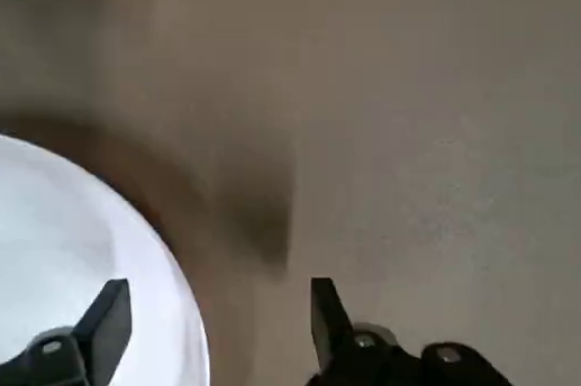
<question>Work out how far the plate at (7,237) is from the camera's viewpoint.
A) 35 centimeters B) 17 centimeters C) 71 centimeters D) 8 centimeters</question>
<answer>B) 17 centimeters</answer>
<question>Give me the in-plane correction for aiming the gripper at the plate at (7,237).
A) right: 9 centimeters and up: 1 centimeter B) left: 9 centimeters and up: 1 centimeter</question>
<answer>B) left: 9 centimeters and up: 1 centimeter</answer>
